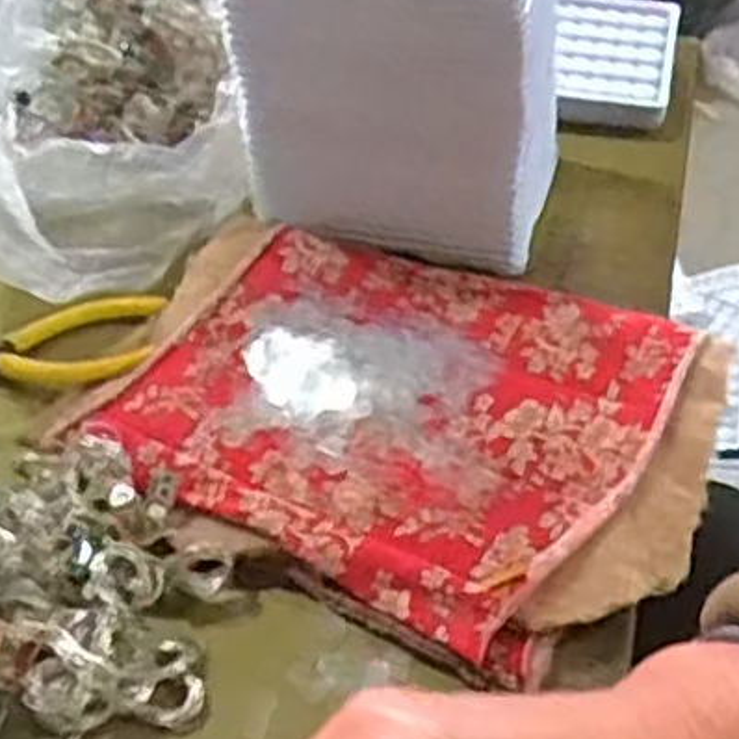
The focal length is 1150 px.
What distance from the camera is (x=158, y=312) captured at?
1.632ft

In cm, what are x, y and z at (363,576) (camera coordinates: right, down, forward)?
(-0.2, 7.2, 40.3)

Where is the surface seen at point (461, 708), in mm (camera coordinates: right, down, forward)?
(21, 77, 261)

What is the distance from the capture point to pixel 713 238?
1498 mm

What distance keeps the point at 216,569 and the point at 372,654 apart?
63mm

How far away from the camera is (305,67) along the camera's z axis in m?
0.475

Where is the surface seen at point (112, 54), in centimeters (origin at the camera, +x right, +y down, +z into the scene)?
(-13.0, -15.9, 59.5)

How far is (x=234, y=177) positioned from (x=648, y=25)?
241 mm

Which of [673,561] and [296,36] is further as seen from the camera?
[296,36]

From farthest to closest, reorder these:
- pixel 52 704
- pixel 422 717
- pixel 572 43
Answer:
pixel 572 43 > pixel 52 704 > pixel 422 717

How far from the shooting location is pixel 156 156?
0.515 m

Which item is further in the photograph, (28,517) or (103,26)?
(103,26)

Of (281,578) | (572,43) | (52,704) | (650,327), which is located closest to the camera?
(52,704)

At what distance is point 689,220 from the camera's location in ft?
4.895

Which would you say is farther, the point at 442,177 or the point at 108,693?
the point at 442,177

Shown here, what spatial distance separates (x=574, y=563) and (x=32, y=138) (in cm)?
30.3

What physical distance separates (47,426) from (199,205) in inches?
5.42

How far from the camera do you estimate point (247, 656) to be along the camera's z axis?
0.403 meters

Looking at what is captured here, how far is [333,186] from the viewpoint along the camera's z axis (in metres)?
0.513

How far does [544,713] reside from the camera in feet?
0.884

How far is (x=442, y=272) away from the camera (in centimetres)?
50.1

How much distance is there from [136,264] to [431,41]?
16.8 centimetres

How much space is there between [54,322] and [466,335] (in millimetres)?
180
